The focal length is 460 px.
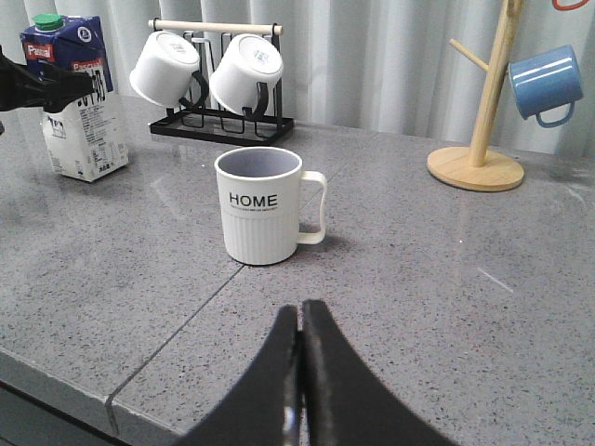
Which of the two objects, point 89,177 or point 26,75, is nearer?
point 26,75

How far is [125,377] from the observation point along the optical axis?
0.333 meters

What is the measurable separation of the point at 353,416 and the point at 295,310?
0.138ft

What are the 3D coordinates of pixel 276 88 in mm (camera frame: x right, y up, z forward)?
(-30, 205, 762)

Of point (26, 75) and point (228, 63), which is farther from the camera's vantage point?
point (228, 63)

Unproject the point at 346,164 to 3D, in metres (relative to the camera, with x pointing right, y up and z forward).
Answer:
(0.077, 0.070, 0.680)

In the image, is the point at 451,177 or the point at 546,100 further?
the point at 451,177

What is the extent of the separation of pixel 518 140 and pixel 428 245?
39.7cm

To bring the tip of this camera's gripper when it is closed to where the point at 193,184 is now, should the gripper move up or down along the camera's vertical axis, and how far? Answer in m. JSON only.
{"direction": "up", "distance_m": 0.070}

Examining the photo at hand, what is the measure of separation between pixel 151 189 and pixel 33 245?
16.2cm

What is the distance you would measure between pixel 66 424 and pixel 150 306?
0.343 feet

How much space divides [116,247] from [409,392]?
0.325 m

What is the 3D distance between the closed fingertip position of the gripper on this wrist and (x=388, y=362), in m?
0.250

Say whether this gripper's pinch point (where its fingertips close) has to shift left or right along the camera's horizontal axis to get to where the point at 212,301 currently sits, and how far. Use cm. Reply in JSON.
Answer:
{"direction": "left", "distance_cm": 7.6}

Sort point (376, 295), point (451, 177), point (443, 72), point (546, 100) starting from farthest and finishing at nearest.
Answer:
point (443, 72), point (451, 177), point (546, 100), point (376, 295)

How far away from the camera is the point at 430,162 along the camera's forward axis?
0.655 meters

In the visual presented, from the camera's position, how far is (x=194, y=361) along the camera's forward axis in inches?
13.58

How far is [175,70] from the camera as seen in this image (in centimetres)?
70.3

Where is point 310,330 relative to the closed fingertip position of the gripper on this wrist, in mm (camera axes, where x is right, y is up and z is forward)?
(0, 7, -20)

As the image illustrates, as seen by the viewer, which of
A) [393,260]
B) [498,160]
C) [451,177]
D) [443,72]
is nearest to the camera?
[393,260]

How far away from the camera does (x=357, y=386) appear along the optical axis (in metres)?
0.076

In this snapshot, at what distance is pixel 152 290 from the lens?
420mm

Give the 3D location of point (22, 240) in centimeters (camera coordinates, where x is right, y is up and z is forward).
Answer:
(-29.2, -3.0, 49.7)

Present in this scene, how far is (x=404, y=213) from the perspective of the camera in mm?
550

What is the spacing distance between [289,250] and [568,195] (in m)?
0.382

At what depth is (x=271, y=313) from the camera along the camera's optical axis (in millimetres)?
392

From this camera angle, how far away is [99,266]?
45.4cm
